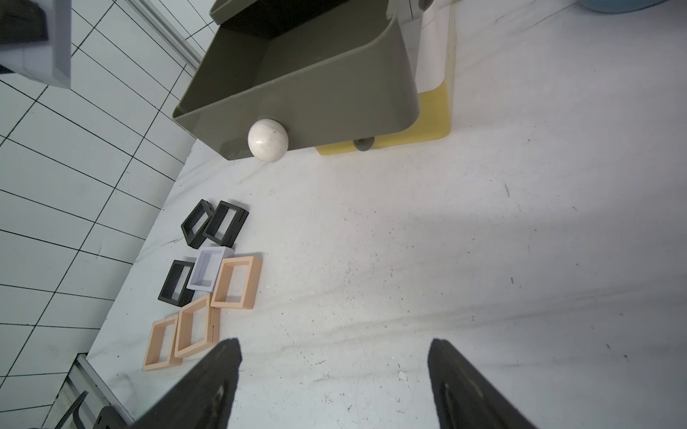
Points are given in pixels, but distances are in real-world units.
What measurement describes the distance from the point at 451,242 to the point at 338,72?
19.9cm

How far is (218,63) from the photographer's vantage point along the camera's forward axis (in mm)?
240

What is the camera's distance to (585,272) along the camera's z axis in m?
0.204

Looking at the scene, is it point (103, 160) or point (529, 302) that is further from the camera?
point (103, 160)

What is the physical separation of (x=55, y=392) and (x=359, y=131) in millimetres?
769

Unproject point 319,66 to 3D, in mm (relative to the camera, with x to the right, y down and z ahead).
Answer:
(-13, -73, 128)

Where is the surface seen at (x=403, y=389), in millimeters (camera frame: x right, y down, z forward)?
(55, 151, 225)

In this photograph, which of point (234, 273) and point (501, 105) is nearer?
point (501, 105)

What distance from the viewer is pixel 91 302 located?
50.2cm

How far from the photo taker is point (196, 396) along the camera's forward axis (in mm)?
66

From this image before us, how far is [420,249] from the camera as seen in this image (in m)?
0.270

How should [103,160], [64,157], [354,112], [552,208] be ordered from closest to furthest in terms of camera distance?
[354,112], [552,208], [64,157], [103,160]

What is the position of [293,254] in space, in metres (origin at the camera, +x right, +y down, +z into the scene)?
(-0.073, 0.053, 0.346)

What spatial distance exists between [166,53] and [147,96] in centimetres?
12.5

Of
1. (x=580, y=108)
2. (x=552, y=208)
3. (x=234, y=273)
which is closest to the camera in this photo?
(x=552, y=208)

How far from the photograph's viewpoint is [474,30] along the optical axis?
365 mm

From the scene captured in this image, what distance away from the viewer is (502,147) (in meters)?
0.276

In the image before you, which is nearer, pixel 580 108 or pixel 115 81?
pixel 580 108

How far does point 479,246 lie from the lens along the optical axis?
0.246m

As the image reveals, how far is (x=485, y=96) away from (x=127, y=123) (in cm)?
72.2

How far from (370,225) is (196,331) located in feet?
1.036

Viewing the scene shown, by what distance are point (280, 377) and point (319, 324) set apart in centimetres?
7.3

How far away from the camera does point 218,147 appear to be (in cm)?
21.8
